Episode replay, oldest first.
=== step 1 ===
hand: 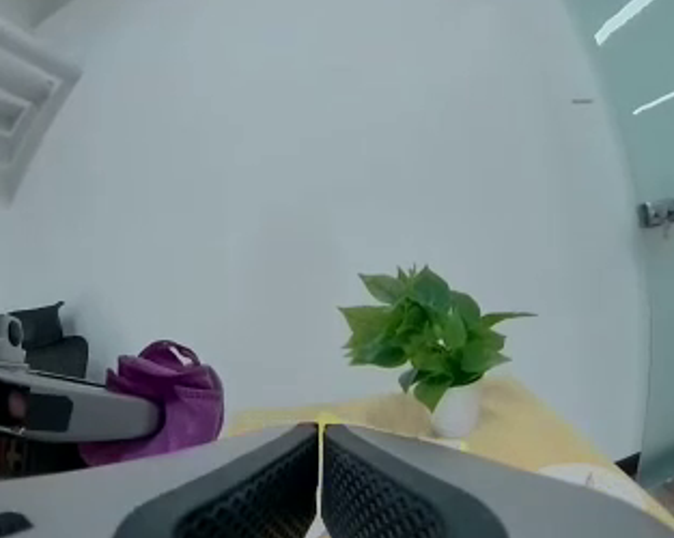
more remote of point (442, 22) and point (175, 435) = point (442, 22)
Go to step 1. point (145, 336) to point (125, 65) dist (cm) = 104.9
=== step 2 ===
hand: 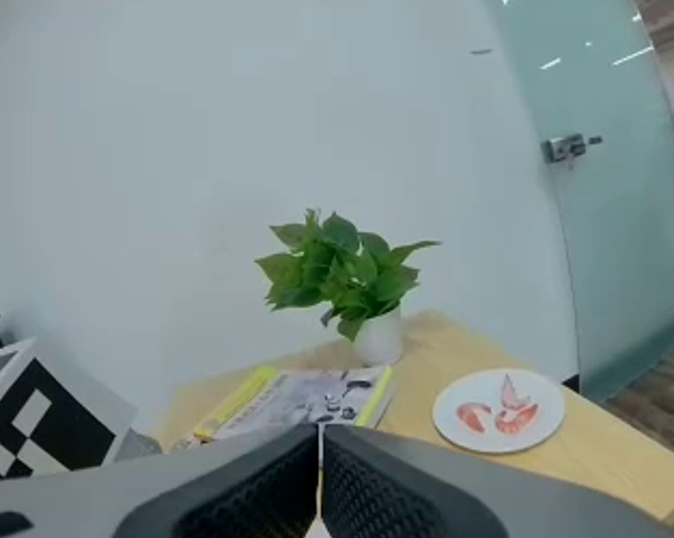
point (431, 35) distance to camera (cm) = 93.1
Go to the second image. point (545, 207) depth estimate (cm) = 101.3
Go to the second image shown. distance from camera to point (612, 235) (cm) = 99.4
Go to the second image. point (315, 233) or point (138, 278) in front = point (315, 233)
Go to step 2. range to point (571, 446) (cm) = 25.9
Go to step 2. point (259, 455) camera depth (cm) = 8.1
